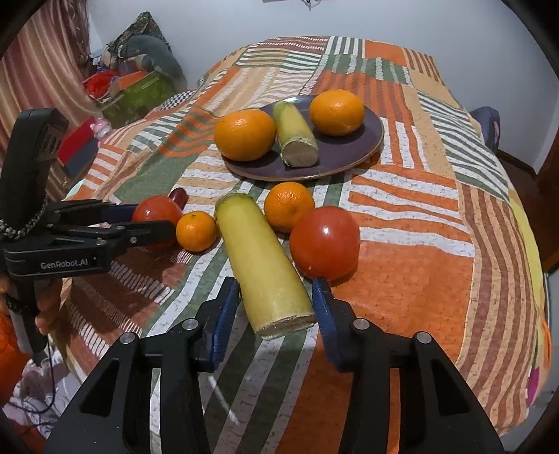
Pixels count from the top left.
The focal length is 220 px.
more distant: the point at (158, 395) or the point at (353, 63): point at (353, 63)
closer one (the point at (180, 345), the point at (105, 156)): point at (180, 345)
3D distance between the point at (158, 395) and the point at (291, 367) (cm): 8.4
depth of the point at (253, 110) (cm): 20.1
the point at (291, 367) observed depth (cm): 9.9
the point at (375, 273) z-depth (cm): 12.8
